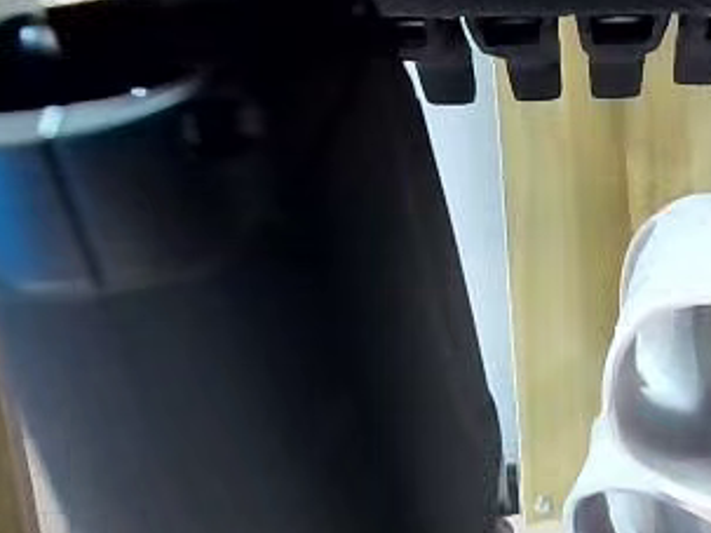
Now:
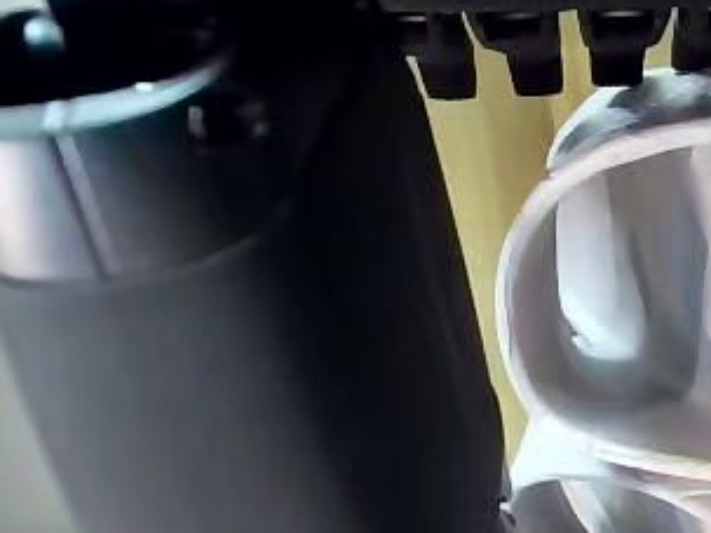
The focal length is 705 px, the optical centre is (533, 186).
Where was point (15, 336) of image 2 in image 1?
on the gripper
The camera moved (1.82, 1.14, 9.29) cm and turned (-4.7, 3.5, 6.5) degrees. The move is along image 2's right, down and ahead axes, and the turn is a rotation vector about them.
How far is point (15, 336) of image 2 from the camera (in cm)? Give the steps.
Same point in image 1: it moves with the camera, so can't triangulate
Depth by eye ≈ 5.2 cm
